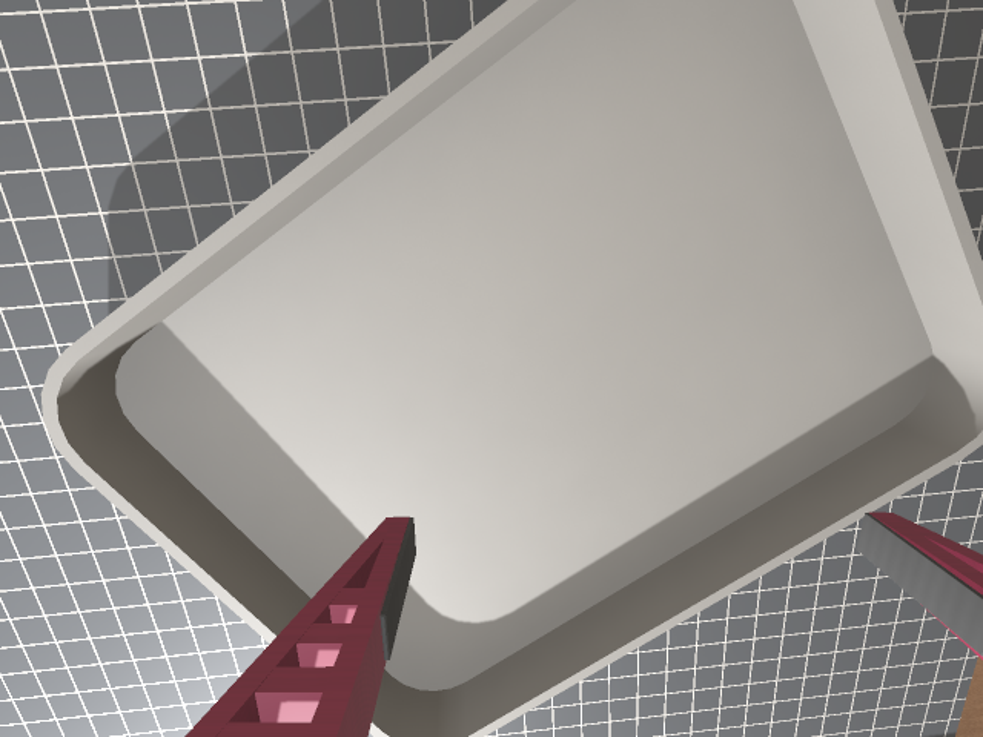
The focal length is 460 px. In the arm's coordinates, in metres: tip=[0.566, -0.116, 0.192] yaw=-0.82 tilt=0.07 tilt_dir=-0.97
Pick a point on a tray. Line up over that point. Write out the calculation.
Tray: pixel (556, 341)
Going straight down, the gripper lands at: (546, 379)
Offset right in the picture ≈ 0.004 m
Offset up in the picture ≈ 0.016 m
Picture right, in the arm's axes = (cos(yaw), sin(yaw)) = (cos(-0.82), sin(-0.82)) = (0.682, -0.731)
Picture up, in the arm's axes = (-sin(yaw), cos(yaw)) = (0.731, 0.682)
Move = offset right × picture right + offset up × picture up = 0.004 × (0.682, -0.731) + 0.016 × (0.731, 0.682) = (0.014, 0.008) m
New position = tip + move = (0.566, -0.116) + (0.014, 0.008) = (0.580, -0.108) m
Length of the move = √(0.014² + 0.008²) = 0.016 m
Lined up before the move (within 0.02 m)? 0.016 < 0.02, so yes
